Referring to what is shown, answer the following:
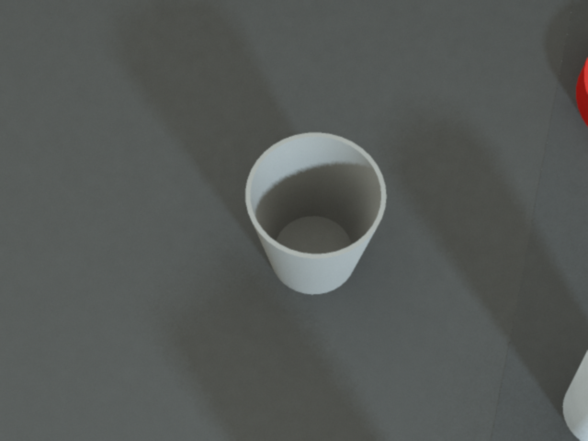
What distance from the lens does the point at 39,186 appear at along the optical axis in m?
0.73

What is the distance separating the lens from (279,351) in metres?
0.68

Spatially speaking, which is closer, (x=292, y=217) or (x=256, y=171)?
(x=256, y=171)

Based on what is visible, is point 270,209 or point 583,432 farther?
point 270,209

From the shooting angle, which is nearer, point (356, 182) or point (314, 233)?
point (356, 182)

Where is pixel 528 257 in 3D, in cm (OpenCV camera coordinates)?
(16.7, 2.6, 70.6)

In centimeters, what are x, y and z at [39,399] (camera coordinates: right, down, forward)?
(-17.0, 11.9, 66.4)

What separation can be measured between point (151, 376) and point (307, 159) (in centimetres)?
18.0

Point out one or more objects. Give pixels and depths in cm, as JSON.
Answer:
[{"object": "cup", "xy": [315, 209], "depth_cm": 70.9}]

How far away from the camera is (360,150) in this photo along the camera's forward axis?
63.5cm

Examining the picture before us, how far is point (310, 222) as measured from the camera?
0.71m

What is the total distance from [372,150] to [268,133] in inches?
3.12

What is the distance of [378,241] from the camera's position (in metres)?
0.71

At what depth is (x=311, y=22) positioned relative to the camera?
2.602 feet

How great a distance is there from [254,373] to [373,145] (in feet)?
0.64

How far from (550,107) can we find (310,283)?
0.24m

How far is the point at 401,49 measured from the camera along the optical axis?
0.78 m

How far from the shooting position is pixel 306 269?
2.069 ft
